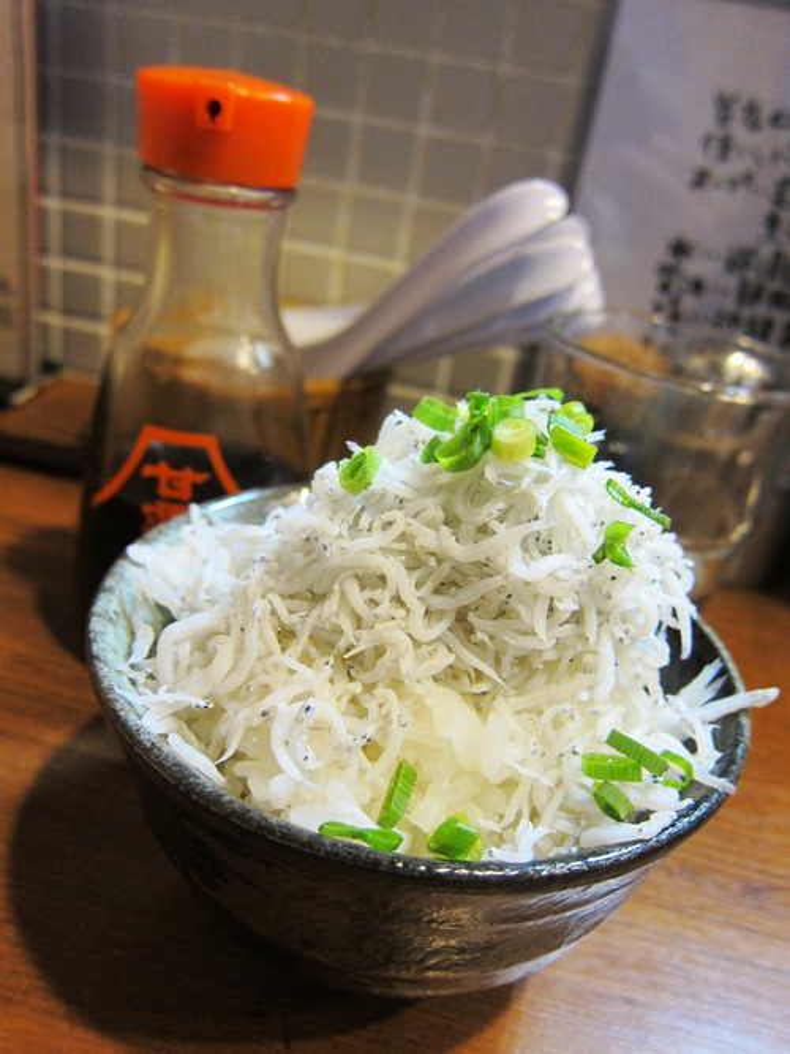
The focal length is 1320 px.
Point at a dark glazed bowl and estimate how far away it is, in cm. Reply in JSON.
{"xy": [359, 882], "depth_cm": 20.9}
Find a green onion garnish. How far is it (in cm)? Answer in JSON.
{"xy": [362, 835], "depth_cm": 22.2}
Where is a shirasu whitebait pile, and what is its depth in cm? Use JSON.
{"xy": [430, 651], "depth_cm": 24.3}
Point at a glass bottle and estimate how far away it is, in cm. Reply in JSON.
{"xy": [201, 313], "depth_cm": 34.2}
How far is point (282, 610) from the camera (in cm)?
24.8
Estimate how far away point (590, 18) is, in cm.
43.8
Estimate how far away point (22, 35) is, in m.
0.428
